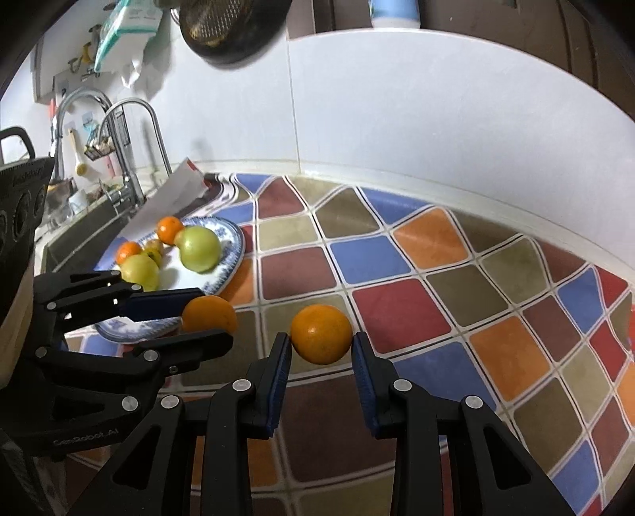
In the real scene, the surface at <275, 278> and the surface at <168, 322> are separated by 11.1 centimeters, point to point.
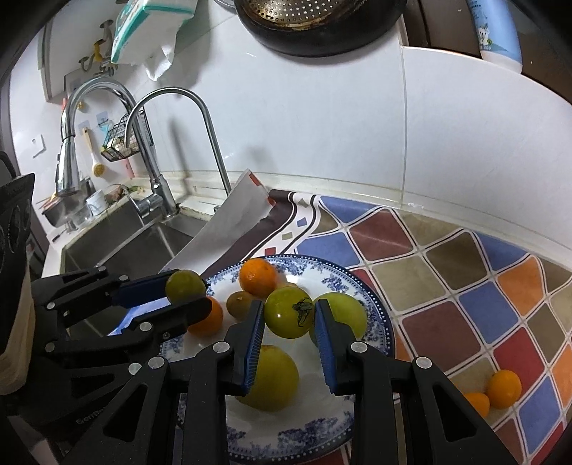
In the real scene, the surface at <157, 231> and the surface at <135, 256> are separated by 8.8 centimeters, point to point.
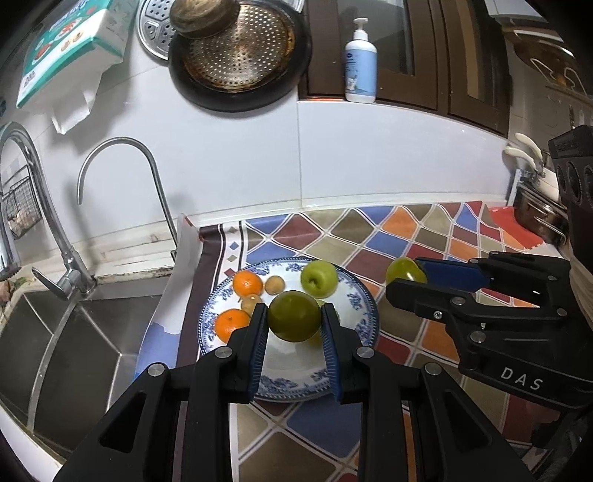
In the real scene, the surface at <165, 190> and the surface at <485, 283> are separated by 46.3 centimeters, point to point.
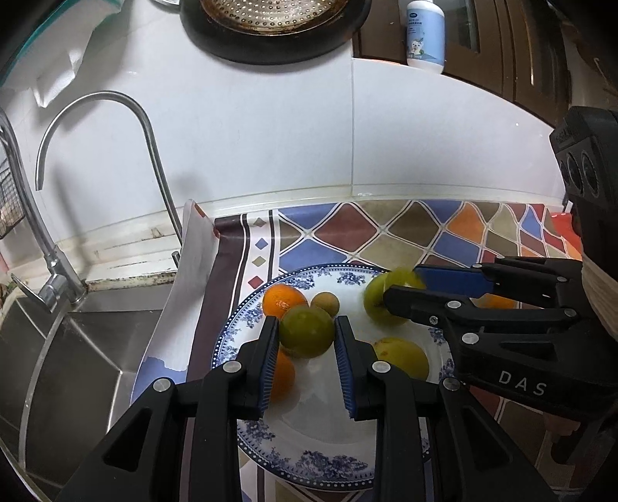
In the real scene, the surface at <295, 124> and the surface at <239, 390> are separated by 29.2 centimeters, point to point.
